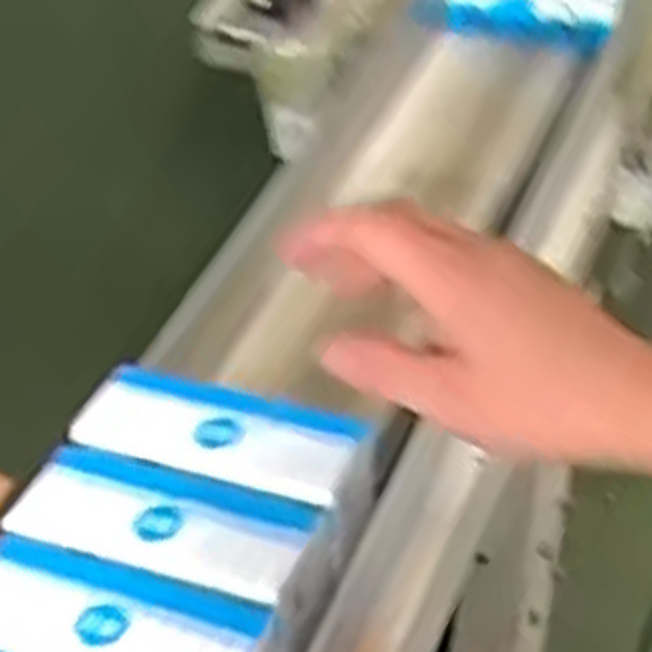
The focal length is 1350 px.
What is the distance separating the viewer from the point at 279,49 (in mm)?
979

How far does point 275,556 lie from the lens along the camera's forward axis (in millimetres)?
605

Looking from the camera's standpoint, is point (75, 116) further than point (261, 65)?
Yes

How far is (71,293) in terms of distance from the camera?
2.268 meters

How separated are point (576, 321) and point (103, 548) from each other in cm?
25.8

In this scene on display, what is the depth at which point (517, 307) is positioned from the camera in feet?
1.586

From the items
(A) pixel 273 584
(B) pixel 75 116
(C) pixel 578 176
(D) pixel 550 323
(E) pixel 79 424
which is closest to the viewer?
(D) pixel 550 323

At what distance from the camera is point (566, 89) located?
0.962 metres

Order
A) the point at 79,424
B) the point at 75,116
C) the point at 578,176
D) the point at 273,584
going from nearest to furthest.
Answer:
the point at 273,584 → the point at 79,424 → the point at 578,176 → the point at 75,116

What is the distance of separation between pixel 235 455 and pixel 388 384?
0.179m

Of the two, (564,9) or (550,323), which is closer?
(550,323)

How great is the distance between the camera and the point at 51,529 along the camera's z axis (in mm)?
630

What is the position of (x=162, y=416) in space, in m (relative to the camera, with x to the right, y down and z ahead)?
(-0.081, 0.045, 0.674)

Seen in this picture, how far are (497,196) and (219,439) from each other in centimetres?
36.5

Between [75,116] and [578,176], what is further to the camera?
[75,116]

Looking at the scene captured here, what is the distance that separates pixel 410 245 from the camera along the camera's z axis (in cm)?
49.0

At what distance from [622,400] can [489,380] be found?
0.049 metres

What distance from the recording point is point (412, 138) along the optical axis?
94.3 centimetres

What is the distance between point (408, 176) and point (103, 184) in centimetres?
125.8

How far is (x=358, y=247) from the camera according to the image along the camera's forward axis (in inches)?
19.87

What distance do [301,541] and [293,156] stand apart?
0.418 m

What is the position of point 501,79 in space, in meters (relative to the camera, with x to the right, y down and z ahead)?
(0.128, -0.179, 0.996)

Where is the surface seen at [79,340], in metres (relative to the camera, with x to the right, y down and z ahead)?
(-0.415, 0.026, 2.322)
